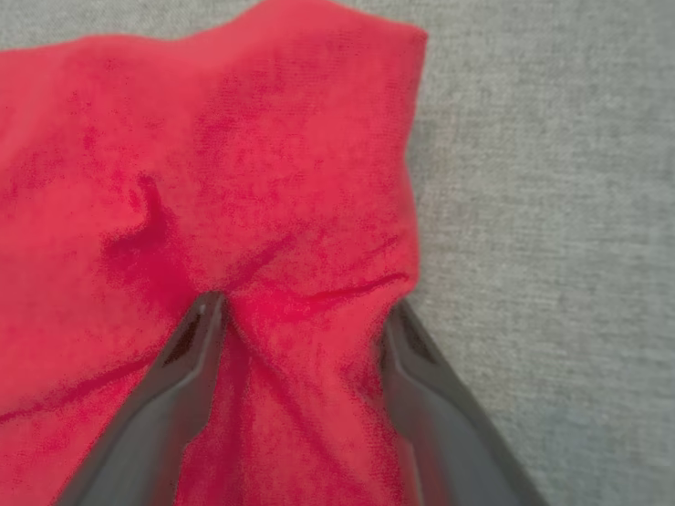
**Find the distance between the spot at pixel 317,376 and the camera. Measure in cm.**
Somewhere near 9.4 centimeters.

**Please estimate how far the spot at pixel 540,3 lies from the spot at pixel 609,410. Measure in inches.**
Estimated: 3.8 inches.

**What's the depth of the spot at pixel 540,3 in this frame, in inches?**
Around 4.7 inches.

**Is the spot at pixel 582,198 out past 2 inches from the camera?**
Yes

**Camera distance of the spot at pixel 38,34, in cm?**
It's about 14.6 centimeters away.

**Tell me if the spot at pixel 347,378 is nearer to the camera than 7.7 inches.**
Yes

